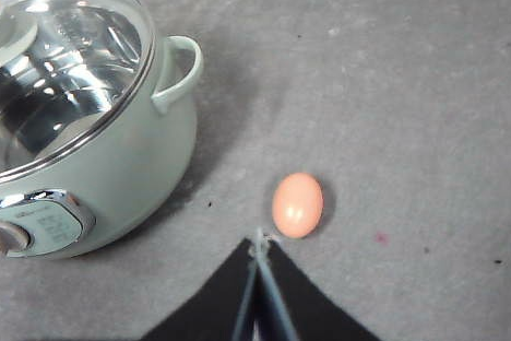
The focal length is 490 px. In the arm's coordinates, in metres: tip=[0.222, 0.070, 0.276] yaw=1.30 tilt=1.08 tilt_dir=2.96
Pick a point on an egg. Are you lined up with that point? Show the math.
Egg: pixel (297, 203)
Where the gripper would land if lowered vertically: below the image
Gap right in the image ~ -0.006 m
Gap up in the image ~ 0.162 m
Image right, in the arm's axes = (cos(yaw), sin(yaw)) = (cos(1.30), sin(1.30)) = (0.267, 0.964)
Image up, in the arm's axes = (-sin(yaw), cos(yaw)) = (-0.964, 0.267)
Move = gap right * image right + gap up * image up = -0.006 * (0.267, 0.964) + 0.162 * (-0.964, 0.267) = (-0.158, 0.037) m
Goal = tip + move = (0.222, 0.070) + (-0.158, 0.037) = (0.064, 0.107) m
Distance to move = sqrt((-0.158)**2 + 0.037**2) = 0.162 m
Lined up (within 0.02 m)? 0.162 >= 0.02, so no
